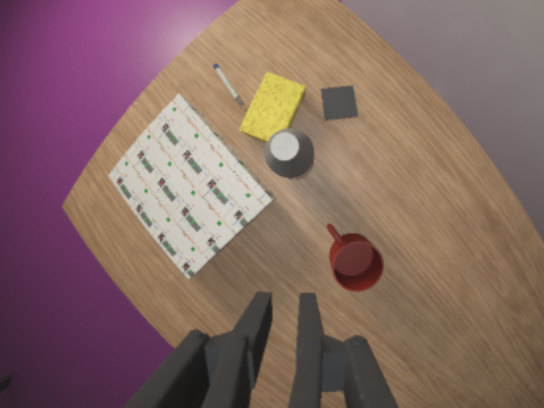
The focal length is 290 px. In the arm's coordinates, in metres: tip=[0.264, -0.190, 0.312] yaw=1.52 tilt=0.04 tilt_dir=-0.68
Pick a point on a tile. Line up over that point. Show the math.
Tile: at (339, 102)
Going straight down, the gripper lands at: (304, 220)
Gap right in the picture ≈ 0.059 m
Gap up in the picture ≈ 0.212 m
Picture right, in the arm's axes = (cos(yaw), sin(yaw)) = (cos(1.52), sin(1.52)) = (0.051, 0.999)
Picture up, in the arm's axes = (-sin(yaw), cos(yaw)) = (-0.999, 0.051)
Move = gap right × picture right + gap up × picture up = 0.059 × (0.051, 0.999) + 0.212 × (-0.999, 0.051) = (-0.209, 0.070) m
Target = tip + move = (0.264, -0.190) + (-0.209, 0.070) = (0.055, -0.120) m
Distance to move = √((-0.209)² + 0.070²) = 0.220 m
Already lined up (within 0.02 m)? 0.220 ≥ 0.02, so no
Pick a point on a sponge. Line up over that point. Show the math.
Sponge: at (273, 107)
Going straight down, the gripper lands at: (304, 220)
Gap right in the picture ≈ -0.055 m
Gap up in the picture ≈ 0.193 m
Picture right, in the arm's axes = (cos(yaw), sin(yaw)) = (cos(1.52), sin(1.52)) = (0.051, 0.999)
Picture up, in the arm's axes = (-sin(yaw), cos(yaw)) = (-0.999, 0.051)
Move = gap right × picture right + gap up × picture up = -0.055 × (0.051, 0.999) + 0.193 × (-0.999, 0.051) = (-0.196, -0.045) m
Target = tip + move = (0.264, -0.190) + (-0.196, -0.045) = (0.068, -0.235) m
Distance to move = √((-0.196)² + (-0.045)²) = 0.201 m
Already lined up (within 0.02 m)? 0.201 ≥ 0.02, so no
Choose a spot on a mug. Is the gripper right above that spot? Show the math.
Mug: at (355, 261)
Going straight down, the gripper lands at: (304, 220)
Gap right in the picture ≈ 0.092 m
Gap up in the picture ≈ -0.073 m
Picture right, in the arm's axes = (cos(yaw), sin(yaw)) = (cos(1.52), sin(1.52)) = (0.051, 0.999)
Picture up, in the arm's axes = (-sin(yaw), cos(yaw)) = (-0.999, 0.051)
Move = gap right × picture right + gap up × picture up = 0.092 × (0.051, 0.999) + (-0.073) × (-0.999, 0.051) = (0.078, 0.088) m
Target = tip + move = (0.264, -0.190) + (0.078, 0.088) = (0.342, -0.102) m
Distance to move = √(0.078² + 0.088²) = 0.118 m
Lined up (within 0.02 m)? 0.118 ≥ 0.02, so no
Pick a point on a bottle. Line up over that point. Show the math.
Bottle: at (286, 151)
Going straight down, the gripper lands at: (304, 220)
Gap right in the picture ≈ -0.015 m
Gap up in the picture ≈ 0.098 m
Picture right, in the arm's axes = (cos(yaw), sin(yaw)) = (cos(1.52), sin(1.52)) = (0.051, 0.999)
Picture up, in the arm's axes = (-sin(yaw), cos(yaw)) = (-0.999, 0.051)
Move = gap right × picture right + gap up × picture up = -0.015 × (0.051, 0.999) + 0.098 × (-0.999, 0.051) = (-0.099, -0.010) m
Target = tip + move = (0.264, -0.190) + (-0.099, -0.010) = (0.165, -0.200) m
Distance to move = √((-0.099)² + (-0.010)²) = 0.100 m
Already lined up (within 0.02 m)? 0.100 ≥ 0.02, so no
